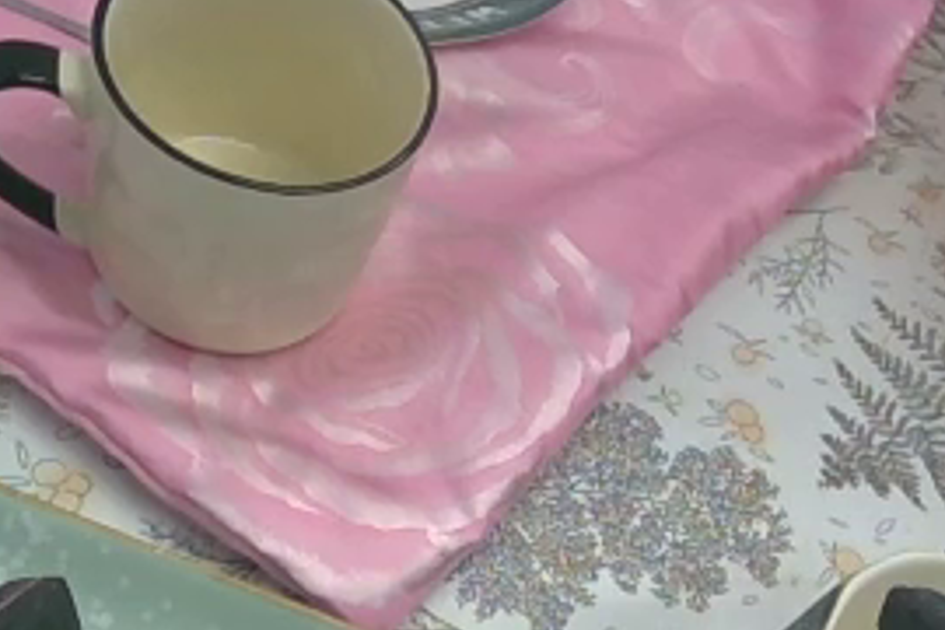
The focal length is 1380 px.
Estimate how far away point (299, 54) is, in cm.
39.4
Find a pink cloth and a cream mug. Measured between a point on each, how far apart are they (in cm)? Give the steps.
Pink cloth: at (628, 141), depth ≈ 48.8 cm
Cream mug: at (253, 89), depth ≈ 40.5 cm
Gap in the image plane ≈ 11.9 cm
Depth gap = 48.8 - 40.5 = 8.3 cm
Total distance = √(gap in the image plane² + depth gap²) = √(11.9² + 8.3²) = 14.5 cm
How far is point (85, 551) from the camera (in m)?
0.342
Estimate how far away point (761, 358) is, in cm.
47.1
